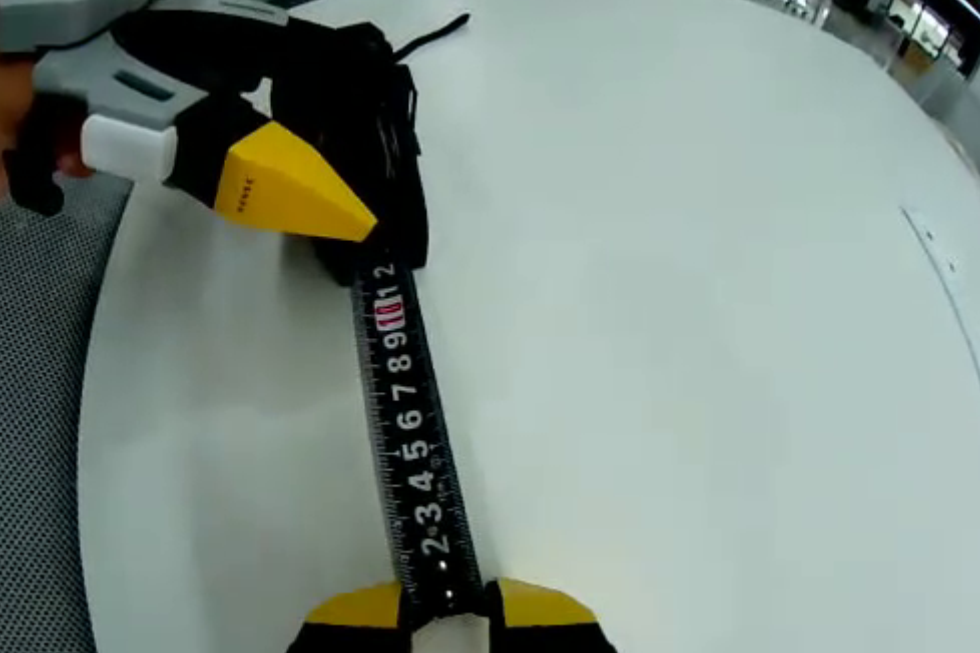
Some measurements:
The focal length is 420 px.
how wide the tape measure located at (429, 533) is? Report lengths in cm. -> 2.3 centimeters
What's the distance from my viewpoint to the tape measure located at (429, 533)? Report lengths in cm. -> 11.7 centimeters
